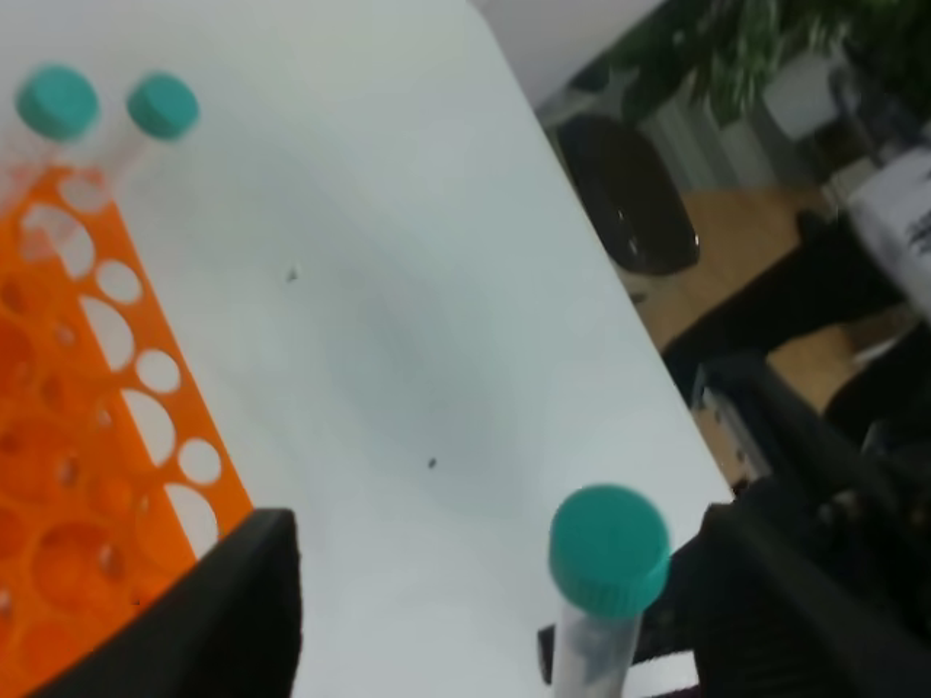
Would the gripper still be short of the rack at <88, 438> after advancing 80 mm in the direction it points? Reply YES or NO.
YES
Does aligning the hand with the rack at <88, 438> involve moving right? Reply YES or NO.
NO
